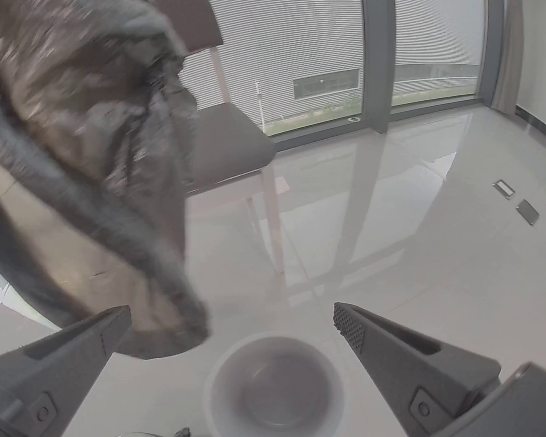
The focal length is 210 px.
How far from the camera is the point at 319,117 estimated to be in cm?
116.5

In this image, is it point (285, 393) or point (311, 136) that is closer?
point (285, 393)

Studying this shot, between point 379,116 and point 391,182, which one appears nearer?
point 391,182

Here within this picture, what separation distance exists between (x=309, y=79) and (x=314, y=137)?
312 mm

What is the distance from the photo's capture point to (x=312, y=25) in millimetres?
794

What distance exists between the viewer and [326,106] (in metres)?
1.128

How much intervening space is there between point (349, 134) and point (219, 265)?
1.027 m

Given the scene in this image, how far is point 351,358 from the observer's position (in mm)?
505

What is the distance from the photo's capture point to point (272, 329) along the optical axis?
57.3cm

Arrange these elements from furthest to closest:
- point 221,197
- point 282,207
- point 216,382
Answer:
point 282,207 > point 221,197 > point 216,382

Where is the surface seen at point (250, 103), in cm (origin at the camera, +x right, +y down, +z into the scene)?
(-9.7, -57.4, 98.3)

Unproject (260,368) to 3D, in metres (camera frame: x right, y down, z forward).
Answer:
(-0.017, 0.380, 0.489)

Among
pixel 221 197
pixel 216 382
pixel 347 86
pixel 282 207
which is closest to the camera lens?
pixel 216 382

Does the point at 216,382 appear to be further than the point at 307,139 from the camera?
No

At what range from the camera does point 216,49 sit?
1.606 ft

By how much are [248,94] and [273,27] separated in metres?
0.342

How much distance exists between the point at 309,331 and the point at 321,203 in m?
0.487

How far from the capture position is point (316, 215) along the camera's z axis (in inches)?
32.79

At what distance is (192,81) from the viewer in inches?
31.11

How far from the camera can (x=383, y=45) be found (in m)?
0.827

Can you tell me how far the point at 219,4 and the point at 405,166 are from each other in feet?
3.645

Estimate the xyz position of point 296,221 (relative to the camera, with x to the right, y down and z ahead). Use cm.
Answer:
(8.8, 1.2, 82.1)

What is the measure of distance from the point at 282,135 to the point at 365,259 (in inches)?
30.62
